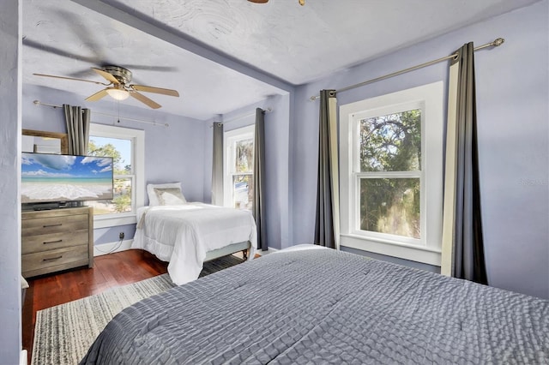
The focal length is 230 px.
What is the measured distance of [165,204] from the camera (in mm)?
3932

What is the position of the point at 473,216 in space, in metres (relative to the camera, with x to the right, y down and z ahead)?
(1.57, 0.27, 1.84)

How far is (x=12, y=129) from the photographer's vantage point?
3.75ft

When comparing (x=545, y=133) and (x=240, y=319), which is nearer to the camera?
(x=240, y=319)

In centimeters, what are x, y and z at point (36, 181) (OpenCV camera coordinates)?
(-291, -2, 285)

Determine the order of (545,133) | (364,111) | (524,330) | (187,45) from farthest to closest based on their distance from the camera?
(364,111), (187,45), (545,133), (524,330)

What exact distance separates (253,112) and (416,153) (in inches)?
98.0

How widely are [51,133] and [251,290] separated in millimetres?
3766

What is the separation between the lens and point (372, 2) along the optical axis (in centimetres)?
166

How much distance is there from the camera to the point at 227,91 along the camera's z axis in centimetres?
331

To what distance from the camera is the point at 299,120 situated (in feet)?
10.5

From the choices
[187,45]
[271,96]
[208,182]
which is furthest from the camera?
[208,182]

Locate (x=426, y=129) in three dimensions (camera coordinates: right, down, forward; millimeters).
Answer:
(1385, -480, 2123)

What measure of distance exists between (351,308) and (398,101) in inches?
80.0

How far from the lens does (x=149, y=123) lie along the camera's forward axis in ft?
13.5

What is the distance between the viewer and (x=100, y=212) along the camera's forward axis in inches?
148

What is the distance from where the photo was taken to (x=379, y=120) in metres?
2.53

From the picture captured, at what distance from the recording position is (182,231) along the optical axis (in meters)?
2.60

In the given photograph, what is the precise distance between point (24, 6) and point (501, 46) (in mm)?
3501

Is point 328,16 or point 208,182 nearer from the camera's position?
point 328,16

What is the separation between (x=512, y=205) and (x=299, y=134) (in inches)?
86.3

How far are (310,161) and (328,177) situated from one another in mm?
447

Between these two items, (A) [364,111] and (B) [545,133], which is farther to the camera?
(A) [364,111]
